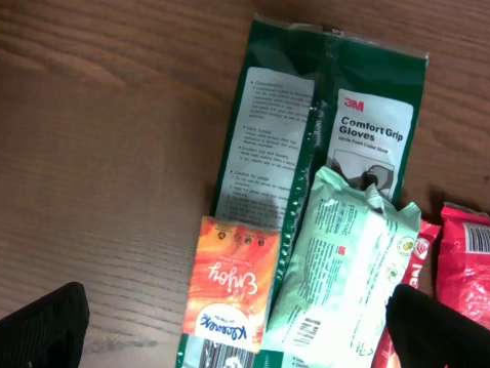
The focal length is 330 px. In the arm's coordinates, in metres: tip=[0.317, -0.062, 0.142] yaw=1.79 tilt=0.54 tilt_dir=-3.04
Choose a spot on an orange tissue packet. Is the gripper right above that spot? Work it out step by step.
Orange tissue packet: at (236, 257)
Spot straight below the gripper: (221, 254)
Error right in the image ≈ 0.009 m
Error up in the image ≈ -0.002 m
Image right, in the arm's axes = (cos(yaw), sin(yaw)) = (cos(1.79), sin(1.79)) = (-0.217, 0.976)
Image up, in the arm's axes = (-sin(yaw), cos(yaw)) = (-0.976, -0.217)
Move = error right × image right + error up × image up = 0.009 × (-0.217, 0.976) + (-0.002) × (-0.976, -0.217) = (0.000, 0.009) m
Target = tip + move = (0.317, -0.062) + (0.000, 0.009) = (0.317, -0.053) m
Distance to move = √(0.000² + 0.009²) = 0.009 m
Lined up (within 0.02 m)? 0.009 < 0.02, so yes
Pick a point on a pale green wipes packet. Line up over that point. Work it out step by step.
Pale green wipes packet: at (359, 235)
Spot straight below the gripper: (221, 254)
Error right in the image ≈ 0.088 m
Error up in the image ≈ 0.012 m
Image right, in the arm's axes = (cos(yaw), sin(yaw)) = (cos(1.79), sin(1.79)) = (-0.217, 0.976)
Image up, in the arm's axes = (-sin(yaw), cos(yaw)) = (-0.976, -0.217)
Move = error right × image right + error up × image up = 0.088 × (-0.217, 0.976) + 0.012 × (-0.976, -0.217) = (-0.031, 0.083) m
Target = tip + move = (0.317, -0.062) + (-0.031, 0.083) = (0.286, 0.021) m
Distance to move = √((-0.031)² + 0.083²) = 0.089 m
Already lined up (within 0.02 m)? 0.089 ≥ 0.02, so no
